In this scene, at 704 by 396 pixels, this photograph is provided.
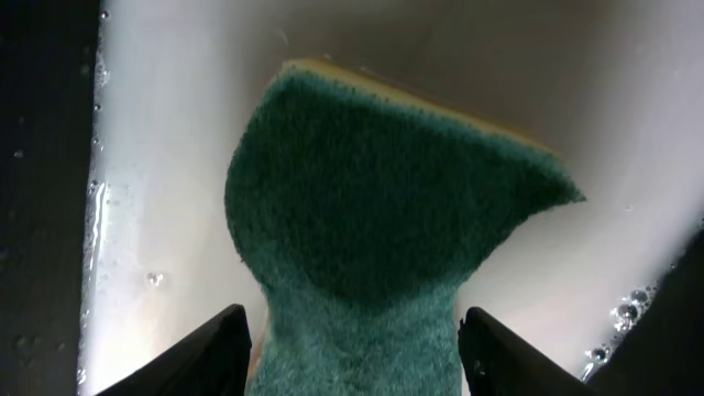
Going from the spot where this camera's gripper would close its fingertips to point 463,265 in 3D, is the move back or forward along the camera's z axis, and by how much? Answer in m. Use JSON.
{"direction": "back", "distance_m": 0.020}

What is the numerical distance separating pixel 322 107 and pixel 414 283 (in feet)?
0.134

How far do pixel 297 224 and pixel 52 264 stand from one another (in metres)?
0.079

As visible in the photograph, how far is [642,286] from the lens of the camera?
10.8cm

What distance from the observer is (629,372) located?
112 mm

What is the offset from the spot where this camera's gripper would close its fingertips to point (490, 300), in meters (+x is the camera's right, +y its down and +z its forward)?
(0.044, -0.001, 0.018)

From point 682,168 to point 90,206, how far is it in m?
0.167

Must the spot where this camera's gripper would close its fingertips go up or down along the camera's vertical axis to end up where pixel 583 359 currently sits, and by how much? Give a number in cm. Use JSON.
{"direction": "down", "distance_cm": 2.1}

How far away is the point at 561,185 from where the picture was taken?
0.234 ft

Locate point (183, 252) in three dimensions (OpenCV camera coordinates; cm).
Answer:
(-5.3, 1.7, 11.1)

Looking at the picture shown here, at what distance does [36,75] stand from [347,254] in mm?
78

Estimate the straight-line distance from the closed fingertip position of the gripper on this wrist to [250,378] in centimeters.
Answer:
3.3

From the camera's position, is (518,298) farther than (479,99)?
Yes

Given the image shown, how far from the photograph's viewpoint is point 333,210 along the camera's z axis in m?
0.073

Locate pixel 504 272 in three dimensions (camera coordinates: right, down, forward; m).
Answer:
(0.046, 0.023, 0.109)

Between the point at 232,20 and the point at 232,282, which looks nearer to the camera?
the point at 232,20

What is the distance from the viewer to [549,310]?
0.371 ft

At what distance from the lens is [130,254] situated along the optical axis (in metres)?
0.112

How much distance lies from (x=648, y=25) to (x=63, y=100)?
140 millimetres

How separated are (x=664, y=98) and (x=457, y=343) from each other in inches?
3.24

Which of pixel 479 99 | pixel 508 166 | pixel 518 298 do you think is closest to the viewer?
pixel 508 166

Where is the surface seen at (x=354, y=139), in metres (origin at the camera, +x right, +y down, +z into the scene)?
(0.000, -0.011, 0.069)

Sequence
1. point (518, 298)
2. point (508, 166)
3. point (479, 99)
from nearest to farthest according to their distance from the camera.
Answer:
1. point (508, 166)
2. point (479, 99)
3. point (518, 298)

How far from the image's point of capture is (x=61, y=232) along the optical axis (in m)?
0.099

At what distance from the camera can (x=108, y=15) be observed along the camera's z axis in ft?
0.283

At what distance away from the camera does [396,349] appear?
87 mm
